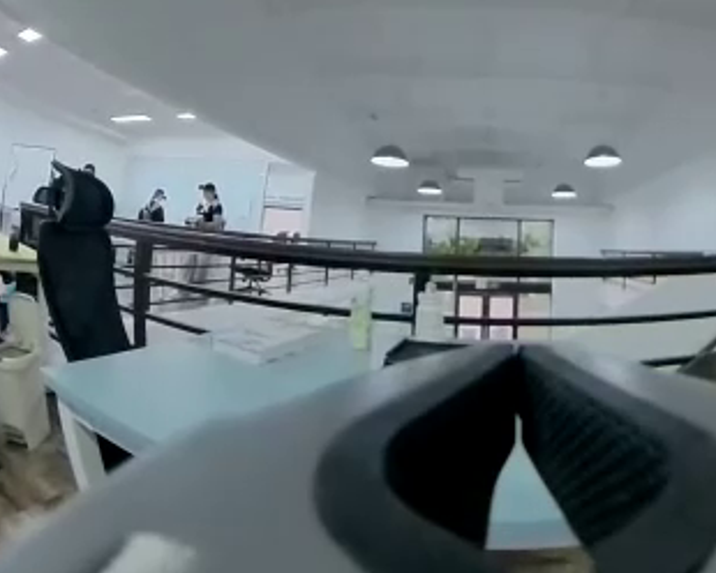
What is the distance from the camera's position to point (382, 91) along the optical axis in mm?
4772

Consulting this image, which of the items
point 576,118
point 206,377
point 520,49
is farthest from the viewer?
point 576,118

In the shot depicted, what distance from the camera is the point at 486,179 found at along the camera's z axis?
6091 millimetres

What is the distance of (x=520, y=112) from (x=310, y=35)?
10.819 feet

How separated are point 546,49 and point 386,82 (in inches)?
92.96

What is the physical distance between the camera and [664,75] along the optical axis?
268.5 cm

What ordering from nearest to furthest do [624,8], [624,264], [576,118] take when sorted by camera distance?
[624,264] → [624,8] → [576,118]

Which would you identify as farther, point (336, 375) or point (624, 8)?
point (624, 8)

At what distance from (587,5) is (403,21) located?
6.849 ft

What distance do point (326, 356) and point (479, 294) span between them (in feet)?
22.160

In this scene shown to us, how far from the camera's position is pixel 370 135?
6.109m

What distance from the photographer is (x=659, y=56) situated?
240.4cm

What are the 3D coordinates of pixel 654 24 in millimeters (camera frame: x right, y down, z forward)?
(2919, -2653, 1969)

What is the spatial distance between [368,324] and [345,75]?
461.3cm

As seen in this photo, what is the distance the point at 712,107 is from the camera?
224.3 cm

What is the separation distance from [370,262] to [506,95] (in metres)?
4.333

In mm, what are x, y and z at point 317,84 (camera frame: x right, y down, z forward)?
(-763, -2802, 4677)

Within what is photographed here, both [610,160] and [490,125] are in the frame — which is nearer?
[610,160]

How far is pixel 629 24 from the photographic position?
6.943 feet

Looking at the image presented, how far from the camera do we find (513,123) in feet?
15.946

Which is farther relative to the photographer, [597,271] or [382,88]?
[382,88]

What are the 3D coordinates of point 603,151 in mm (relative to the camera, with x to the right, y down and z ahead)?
(3075, -1627, 3430)

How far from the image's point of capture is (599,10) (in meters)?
2.111
